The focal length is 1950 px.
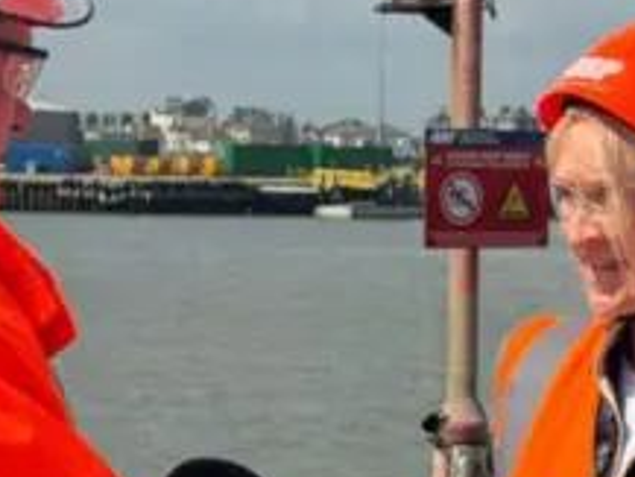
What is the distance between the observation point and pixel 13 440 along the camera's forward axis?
1749 millimetres

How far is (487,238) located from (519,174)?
0.21m

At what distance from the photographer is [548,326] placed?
2.86 m

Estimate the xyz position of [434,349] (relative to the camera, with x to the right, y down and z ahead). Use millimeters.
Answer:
(1642, 1558, 27329)

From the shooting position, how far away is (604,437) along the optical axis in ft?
8.66

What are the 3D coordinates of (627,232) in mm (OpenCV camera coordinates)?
(422, -8, 2643)

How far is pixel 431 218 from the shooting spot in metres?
5.80

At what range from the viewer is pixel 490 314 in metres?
31.2

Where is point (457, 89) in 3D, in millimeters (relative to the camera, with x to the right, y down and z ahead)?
(429, -455, 5973)

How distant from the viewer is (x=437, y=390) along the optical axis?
882 inches

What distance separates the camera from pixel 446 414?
6002 mm

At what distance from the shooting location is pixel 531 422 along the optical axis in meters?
2.73

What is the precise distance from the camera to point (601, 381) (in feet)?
8.80
